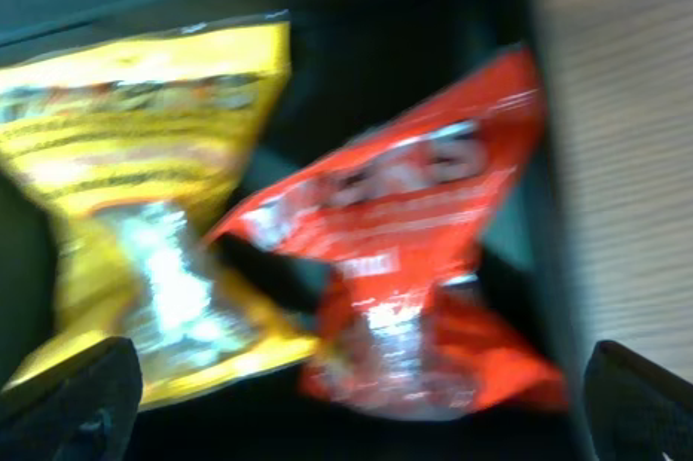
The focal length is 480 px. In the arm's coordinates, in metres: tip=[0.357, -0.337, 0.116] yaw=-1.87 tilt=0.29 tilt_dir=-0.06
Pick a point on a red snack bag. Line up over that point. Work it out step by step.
Red snack bag: pixel (381, 210)
Going straight down, the gripper lands at: (367, 271)
Gap right in the picture ≈ 0.003 m
Gap up in the picture ≈ 0.020 m
Picture right, in the arm's axes = (cos(yaw), sin(yaw)) = (cos(-1.87), sin(-1.87)) = (-0.295, -0.956)
Picture up, in the arm's axes = (-sin(yaw), cos(yaw)) = (0.956, -0.295)
Move = gap right × picture right + gap up × picture up = 0.003 × (-0.295, -0.956) + 0.020 × (0.956, -0.295) = (0.018, -0.009) m
New position = tip + move = (0.357, -0.337) + (0.018, -0.009) = (0.375, -0.346) m
Distance to move = √(0.018² + (-0.009)²) = 0.02012 m
Lined up to begin with (within 0.02 m)? 0.02012 ≥ 0.02, so no
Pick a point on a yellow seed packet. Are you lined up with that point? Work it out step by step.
Yellow seed packet: pixel (118, 124)
Going straight down, the gripper lands at: (367, 271)
Gap right in the picture ≈ -0.086 m
Gap up in the picture ≈ 0.044 m
Picture right, in the arm's axes = (cos(yaw), sin(yaw)) = (cos(-1.87), sin(-1.87)) = (-0.295, -0.956)
Picture up, in the arm's axes = (-sin(yaw), cos(yaw)) = (0.956, -0.295)
Move = gap right × picture right + gap up × picture up = -0.086 × (-0.295, -0.956) + 0.044 × (0.956, -0.295) = (0.067, 0.069) m
New position = tip + move = (0.357, -0.337) + (0.067, 0.069) = (0.424, -0.268) m
Distance to move = √(0.067² + 0.069²) = 0.096 m
Lined up (within 0.02 m)? 0.096 ≥ 0.02, so no
